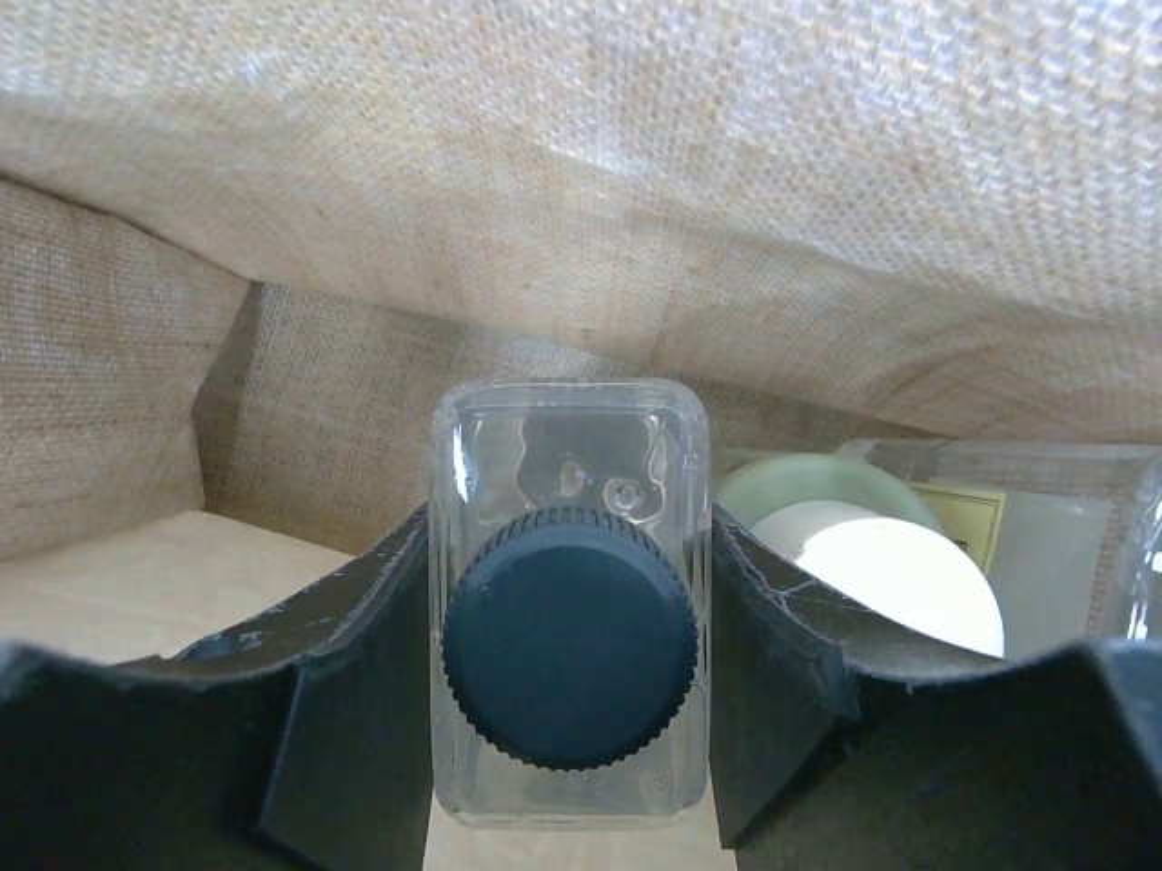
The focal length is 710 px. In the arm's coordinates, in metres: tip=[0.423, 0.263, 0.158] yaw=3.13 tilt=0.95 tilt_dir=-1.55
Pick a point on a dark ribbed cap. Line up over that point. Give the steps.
Dark ribbed cap: pixel (567, 601)
Spot straight below the gripper: (572, 517)
Error right in the picture: about 0.003 m
Error up in the picture: about -0.008 m
Picture right, in the arm's axes = (cos(yaw), sin(yaw)) = (cos(3.13), sin(3.13)) = (-1.000, 0.012)
Picture up, in the arm's axes = (-sin(yaw), cos(yaw)) = (-0.012, -1.000)
Move = error right * picture right + error up * picture up = 0.003 * (-1.000, 0.012) + (-0.008) * (-0.012, -1.000) = (-0.003, 0.008) m
New position = tip + move = (0.423, 0.263) + (-0.003, 0.008) = (0.420, 0.271) m
Length of the move = sqrt((-0.003)^2 + 0.008^2) = 0.009 m
Lined up to begin with (within 0.02 m)? 0.009 < 0.02, so yes
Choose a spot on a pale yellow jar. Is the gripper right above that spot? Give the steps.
Pale yellow jar: pixel (872, 547)
Spot straight below the gripper: (572, 517)
Error right in the picture: about 0.061 m
Error up in the picture: about -0.005 m
Picture right, in the arm's axes = (cos(yaw), sin(yaw)) = (cos(3.13), sin(3.13)) = (-1.000, 0.012)
Picture up, in the arm's axes = (-sin(yaw), cos(yaw)) = (-0.012, -1.000)
Move = error right * picture right + error up * picture up = 0.061 * (-1.000, 0.012) + (-0.005) * (-0.012, -1.000) = (-0.061, 0.006) m
New position = tip + move = (0.423, 0.263) + (-0.061, 0.006) = (0.362, 0.269) m
Length of the move = sqrt((-0.061)^2 + 0.006^2) = 0.061 m
Lined up (within 0.02 m)? 0.061 >= 0.02, so no
